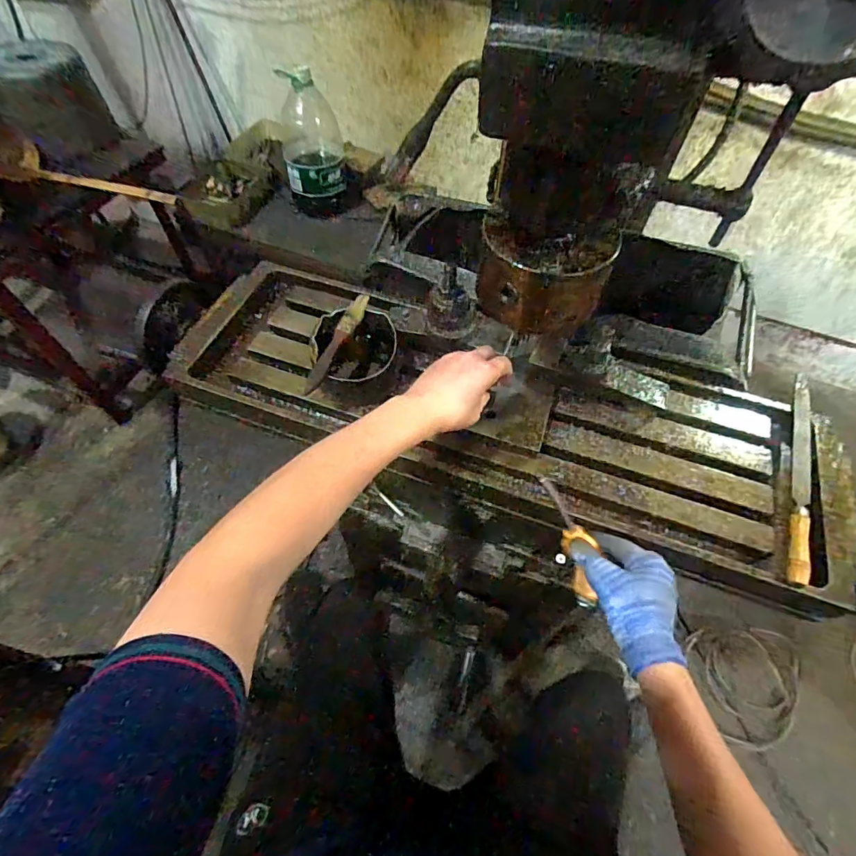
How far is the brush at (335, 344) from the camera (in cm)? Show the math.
Edges: (367, 295), (304, 393)
Physical size across the view ≈ 13.7 cm
Size in the image = √((367 - 304)² + (393 - 295)²) = 117 px
Focal length ≈ 460 px
Distance from the camera = focal length × physical size / size in the image = 460 × 13.7 / 117 = 53.9 cm
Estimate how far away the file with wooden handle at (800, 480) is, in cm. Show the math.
Edges: (800, 375), (797, 586)
Physical size across the view ≈ 23.5 cm
Size in the image = √((800 - 797)² + (586 - 375)²) = 211 px
Distance from the camera = focal length × physical size / size in the image = 460 × 23.5 / 211 = 51.2 cm
